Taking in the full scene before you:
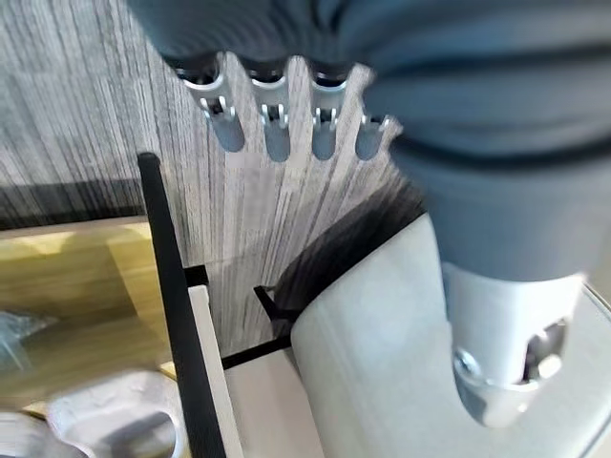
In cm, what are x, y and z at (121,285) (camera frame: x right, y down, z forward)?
(-29.3, 6.1, 46.2)

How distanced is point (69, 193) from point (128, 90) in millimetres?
187

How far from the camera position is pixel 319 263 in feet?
2.99

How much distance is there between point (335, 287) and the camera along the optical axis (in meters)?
0.74

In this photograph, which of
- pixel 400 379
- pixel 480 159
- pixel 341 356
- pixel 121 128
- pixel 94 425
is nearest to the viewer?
pixel 480 159

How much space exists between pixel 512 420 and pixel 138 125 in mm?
500

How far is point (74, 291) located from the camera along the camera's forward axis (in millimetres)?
435

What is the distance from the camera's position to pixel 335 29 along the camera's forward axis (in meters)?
0.06

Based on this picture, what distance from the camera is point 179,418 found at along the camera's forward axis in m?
0.26

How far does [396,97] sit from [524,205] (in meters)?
0.03

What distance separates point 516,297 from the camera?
0.226 ft

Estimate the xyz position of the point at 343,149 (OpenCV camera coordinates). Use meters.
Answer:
(0.064, -0.200, 0.616)

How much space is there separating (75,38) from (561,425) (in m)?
0.88

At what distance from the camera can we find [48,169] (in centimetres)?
41.3

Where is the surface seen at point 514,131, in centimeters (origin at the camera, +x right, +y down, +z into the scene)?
(3.4, -1.9, 5.0)

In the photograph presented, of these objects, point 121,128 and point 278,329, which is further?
point 278,329

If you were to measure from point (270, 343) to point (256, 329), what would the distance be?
0.663 ft

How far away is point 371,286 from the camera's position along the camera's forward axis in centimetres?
69.3

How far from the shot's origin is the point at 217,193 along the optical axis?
0.56 meters

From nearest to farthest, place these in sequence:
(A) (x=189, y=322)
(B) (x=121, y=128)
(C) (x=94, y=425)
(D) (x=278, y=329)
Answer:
(C) (x=94, y=425) < (A) (x=189, y=322) < (B) (x=121, y=128) < (D) (x=278, y=329)

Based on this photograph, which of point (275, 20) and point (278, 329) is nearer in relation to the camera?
point (275, 20)

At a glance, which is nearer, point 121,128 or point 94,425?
point 94,425

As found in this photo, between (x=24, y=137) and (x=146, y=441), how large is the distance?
39.3cm
